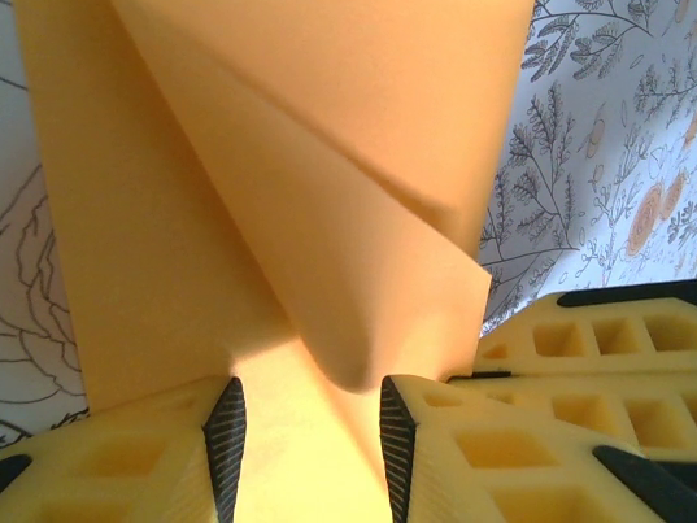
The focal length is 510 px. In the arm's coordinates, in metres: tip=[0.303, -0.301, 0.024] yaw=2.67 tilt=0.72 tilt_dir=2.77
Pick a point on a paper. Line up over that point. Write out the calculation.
Paper: at (288, 179)
Where the gripper would land: (278, 372)
Offset right in the image ≈ 0.000 m
Offset up in the image ≈ 0.042 m
Image right, in the arm's axes = (cos(yaw), sin(yaw)) = (cos(2.67), sin(2.67)) = (-0.891, 0.454)
Image up, in the arm's axes = (-sin(yaw), cos(yaw)) = (-0.454, -0.891)
Move = offset right * image right + offset up * image up = 0.000 * (-0.891, 0.454) + 0.042 * (-0.454, -0.891) = (-0.019, -0.037) m
Target = tip + move = (0.303, -0.301) + (-0.019, -0.037) = (0.284, -0.338) m
Distance to move = sqrt((-0.019)^2 + (-0.037)^2) = 0.042 m
Lined up before the move (within 0.02 m)? 0.042 >= 0.02, so no
